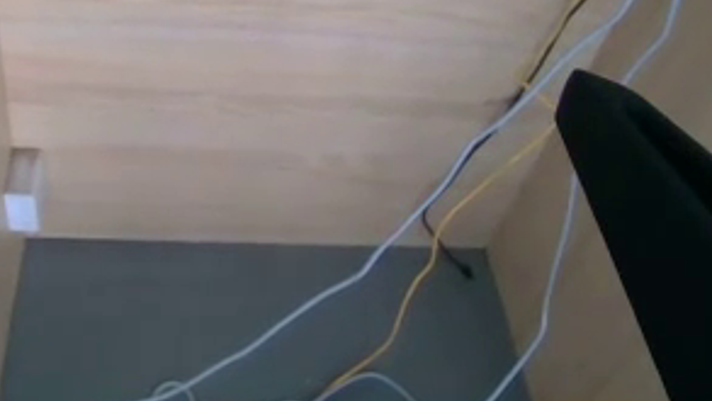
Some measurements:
For my depth test, please say which of the point at (161, 142) and the point at (404, 236) is the farther object. Return JSON. -> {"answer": "point at (404, 236)"}
Could you estimate how far the point at (215, 52) is from the camera, in centimeters? Return JSON. -> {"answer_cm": 97.0}
Please report the distance between the lens and the point at (419, 156). Give it in centimeters. Return JSON. -> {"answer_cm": 118.2}
